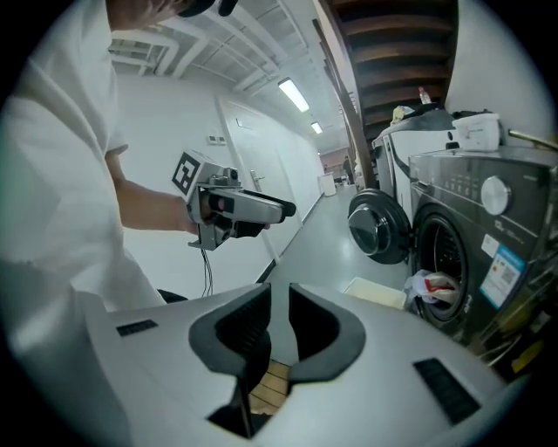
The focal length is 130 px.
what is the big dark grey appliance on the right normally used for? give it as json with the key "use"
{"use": "washing clothes"}

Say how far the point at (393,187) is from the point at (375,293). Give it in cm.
79.2 centimetres.

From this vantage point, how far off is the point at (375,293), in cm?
67.9 centimetres.

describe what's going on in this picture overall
a person in a white top is holding a gripper device in a narrow white room or hallway. on the right there's a dark front-loading machine with its round door open and some fabric hanging out of the opening. wooden stairs slope overhead, and black gripper jaws show at the bottom.

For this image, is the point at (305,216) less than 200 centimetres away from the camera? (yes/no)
No.

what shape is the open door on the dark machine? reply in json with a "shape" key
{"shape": "round"}

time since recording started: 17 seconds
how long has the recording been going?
17 seconds

